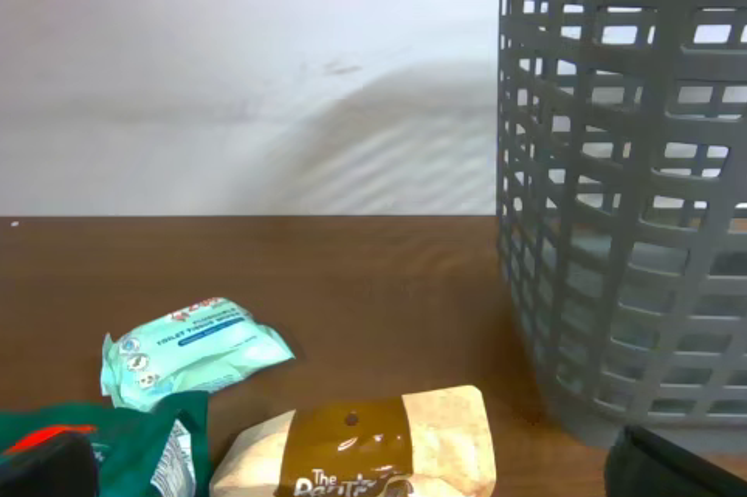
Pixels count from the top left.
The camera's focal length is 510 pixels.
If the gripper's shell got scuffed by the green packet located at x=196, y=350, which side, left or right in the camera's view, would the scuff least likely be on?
Right
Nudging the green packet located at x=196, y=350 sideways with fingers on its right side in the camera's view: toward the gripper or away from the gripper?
Away from the gripper
